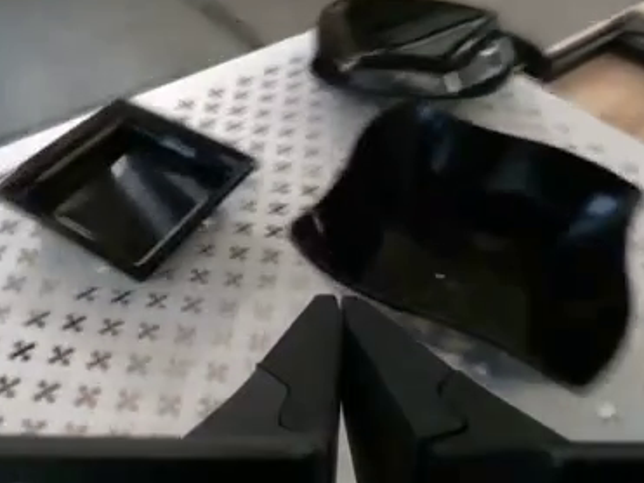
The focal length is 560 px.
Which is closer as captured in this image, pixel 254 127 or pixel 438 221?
pixel 438 221

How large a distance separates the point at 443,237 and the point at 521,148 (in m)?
0.041

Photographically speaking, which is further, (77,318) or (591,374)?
(77,318)

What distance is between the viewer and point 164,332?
6.80 inches

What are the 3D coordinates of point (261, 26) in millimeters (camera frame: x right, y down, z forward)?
(-252, -878, 2270)

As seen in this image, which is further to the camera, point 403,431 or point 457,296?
point 457,296

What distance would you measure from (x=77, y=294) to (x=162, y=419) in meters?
0.052

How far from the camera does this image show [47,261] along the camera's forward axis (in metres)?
0.184

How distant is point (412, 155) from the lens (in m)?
0.205

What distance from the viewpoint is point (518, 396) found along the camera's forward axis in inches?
6.84

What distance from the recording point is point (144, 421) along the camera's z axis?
0.154m

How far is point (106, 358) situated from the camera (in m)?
0.164

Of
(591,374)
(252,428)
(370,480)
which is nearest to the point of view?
(252,428)

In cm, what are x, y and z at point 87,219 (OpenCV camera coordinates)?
(-7.7, -0.7, 18.0)

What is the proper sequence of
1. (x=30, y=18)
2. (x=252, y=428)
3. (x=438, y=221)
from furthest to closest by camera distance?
(x=30, y=18), (x=438, y=221), (x=252, y=428)

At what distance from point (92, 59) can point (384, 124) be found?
209.6 centimetres

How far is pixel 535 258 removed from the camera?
191mm

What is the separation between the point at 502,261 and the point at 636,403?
0.190ft

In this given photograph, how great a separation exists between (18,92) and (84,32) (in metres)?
0.437

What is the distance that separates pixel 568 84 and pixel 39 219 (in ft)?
1.876

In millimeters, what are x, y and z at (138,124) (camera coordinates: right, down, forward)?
(-70, -45, 210)

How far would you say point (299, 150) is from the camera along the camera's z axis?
0.238 meters

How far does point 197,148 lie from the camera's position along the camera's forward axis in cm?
20.5
